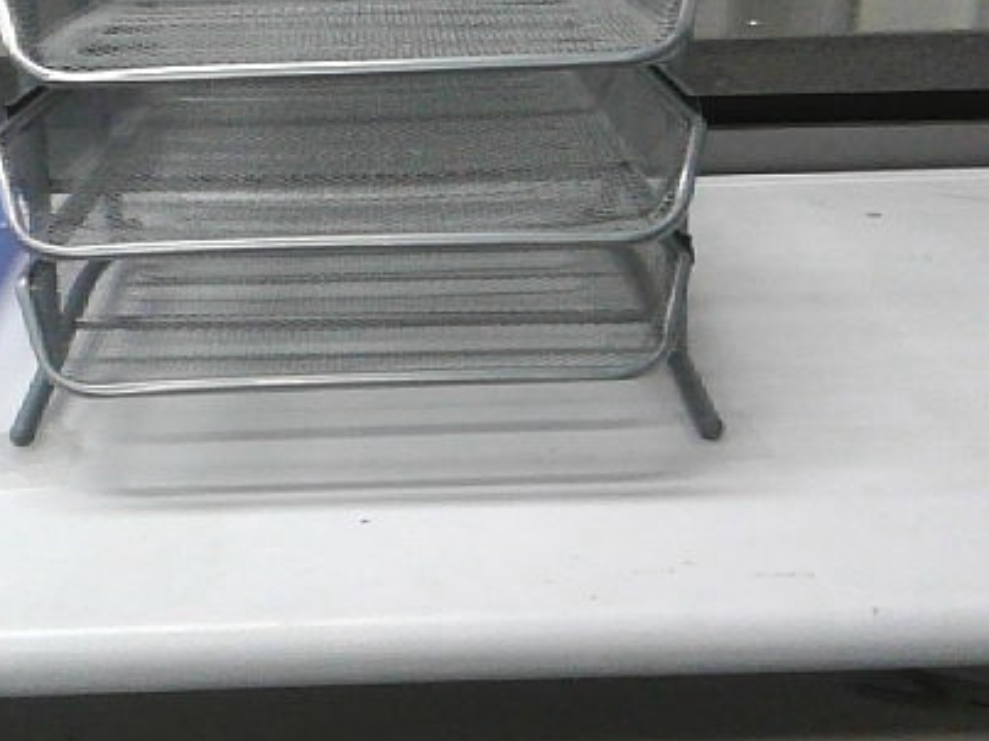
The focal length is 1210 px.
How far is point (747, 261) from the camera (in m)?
0.684
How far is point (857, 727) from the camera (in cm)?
57.5
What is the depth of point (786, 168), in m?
0.835
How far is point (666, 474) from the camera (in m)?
0.472
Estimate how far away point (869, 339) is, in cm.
58.7
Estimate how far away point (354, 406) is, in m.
0.533
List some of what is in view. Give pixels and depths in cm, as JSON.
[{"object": "grey stone counter", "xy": [835, 15], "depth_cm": 140.6}]
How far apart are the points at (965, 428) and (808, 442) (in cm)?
6.7
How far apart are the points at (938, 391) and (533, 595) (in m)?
0.242
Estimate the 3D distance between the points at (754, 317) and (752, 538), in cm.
20.1
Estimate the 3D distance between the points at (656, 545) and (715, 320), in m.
0.211
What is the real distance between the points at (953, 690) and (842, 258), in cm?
23.8
